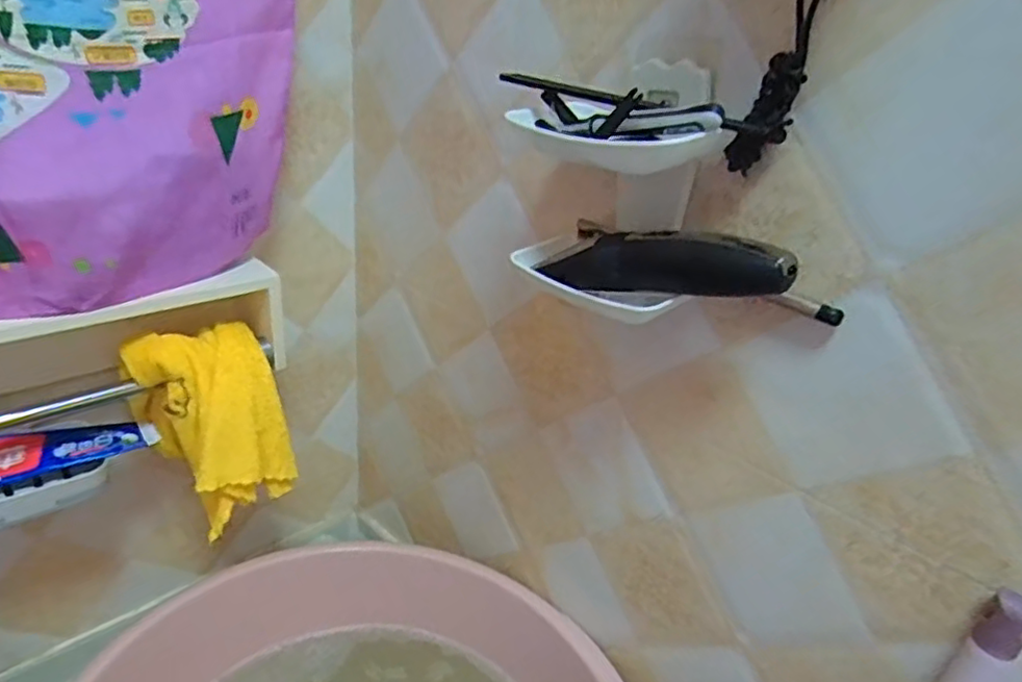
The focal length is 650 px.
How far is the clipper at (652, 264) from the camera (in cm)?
40.0
